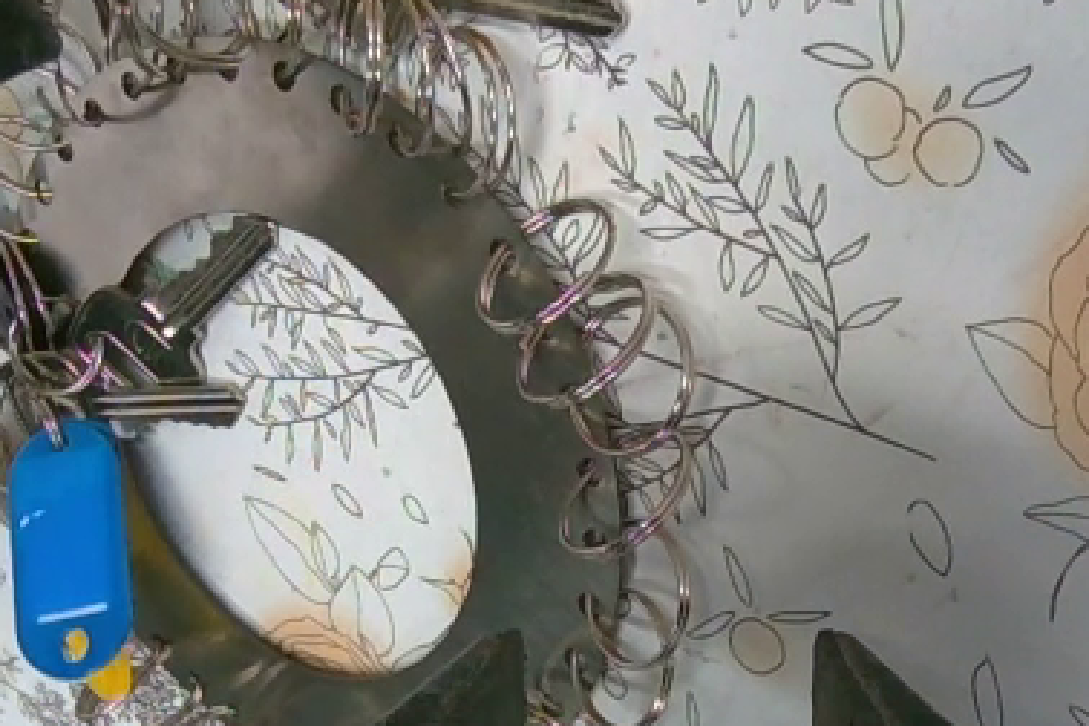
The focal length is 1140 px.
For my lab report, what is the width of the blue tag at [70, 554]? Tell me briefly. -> Width-wise, the blue tag at [70, 554] comes in at 2.0cm.
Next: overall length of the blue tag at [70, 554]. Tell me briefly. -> The actual length of the blue tag at [70, 554] is close to 4.3cm.
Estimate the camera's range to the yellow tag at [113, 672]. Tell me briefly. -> From where the picture was taken, the yellow tag at [113, 672] is about 21.9cm away.
